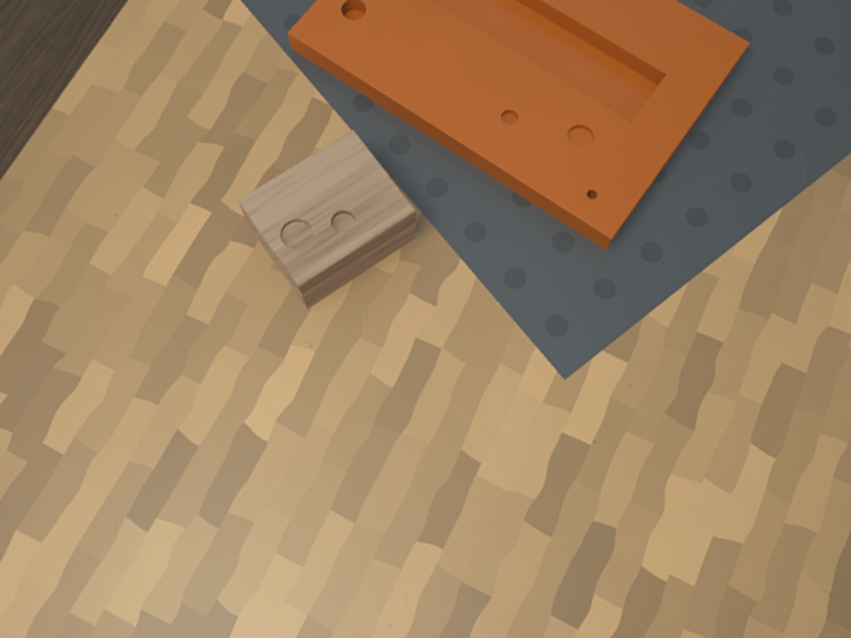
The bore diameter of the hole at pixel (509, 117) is 1 cm.
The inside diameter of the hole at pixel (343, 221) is 1 cm.
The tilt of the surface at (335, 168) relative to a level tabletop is 0 deg.
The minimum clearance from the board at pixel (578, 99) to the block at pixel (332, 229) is 3 cm.
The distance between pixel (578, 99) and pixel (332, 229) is 15 cm.
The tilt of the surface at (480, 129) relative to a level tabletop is 0 deg.
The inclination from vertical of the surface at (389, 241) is 0 deg.
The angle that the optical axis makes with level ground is 72 deg.
